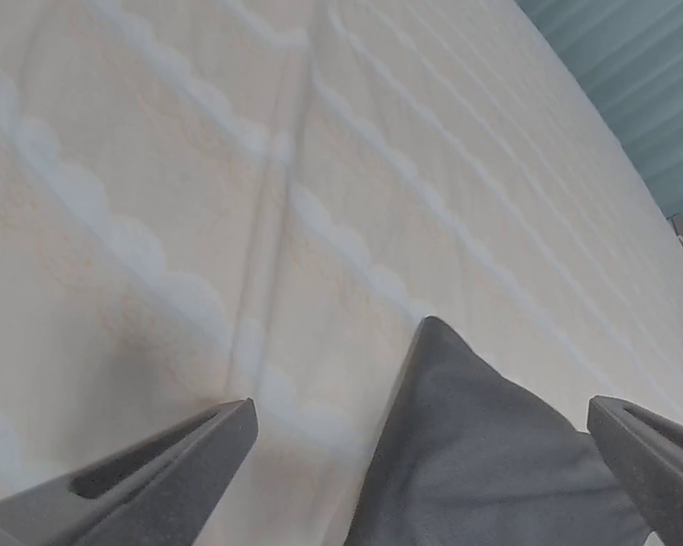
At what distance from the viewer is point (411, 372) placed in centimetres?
16.9

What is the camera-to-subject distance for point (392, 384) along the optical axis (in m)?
0.168

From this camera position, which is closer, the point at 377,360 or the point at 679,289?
the point at 377,360

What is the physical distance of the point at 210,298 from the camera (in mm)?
137

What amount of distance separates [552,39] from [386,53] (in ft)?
4.245

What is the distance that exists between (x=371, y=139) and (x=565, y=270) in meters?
0.241

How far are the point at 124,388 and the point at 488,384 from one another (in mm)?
159

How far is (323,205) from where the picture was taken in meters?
0.182

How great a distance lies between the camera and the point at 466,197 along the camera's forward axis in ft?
0.849

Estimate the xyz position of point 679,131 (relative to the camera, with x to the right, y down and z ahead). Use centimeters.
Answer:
(137.0, -56.5, 101.5)

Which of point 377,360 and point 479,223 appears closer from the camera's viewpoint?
point 377,360

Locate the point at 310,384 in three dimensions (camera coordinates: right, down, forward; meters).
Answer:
(-0.013, 0.045, 0.148)

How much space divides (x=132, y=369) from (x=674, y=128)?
1785mm

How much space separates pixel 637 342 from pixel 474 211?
0.335 meters

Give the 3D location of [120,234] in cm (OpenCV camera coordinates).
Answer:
(-8.1, -1.2, 12.6)

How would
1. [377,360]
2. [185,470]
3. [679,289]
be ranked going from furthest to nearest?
[679,289], [377,360], [185,470]

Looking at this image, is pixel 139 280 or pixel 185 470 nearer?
pixel 185 470

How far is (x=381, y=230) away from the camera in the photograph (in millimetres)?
198

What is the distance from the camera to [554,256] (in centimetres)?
31.3

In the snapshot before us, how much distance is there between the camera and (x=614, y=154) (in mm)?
776

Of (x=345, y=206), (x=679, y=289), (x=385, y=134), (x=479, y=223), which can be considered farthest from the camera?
(x=679, y=289)

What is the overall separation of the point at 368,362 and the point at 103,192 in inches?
5.06

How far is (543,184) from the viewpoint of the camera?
361 millimetres
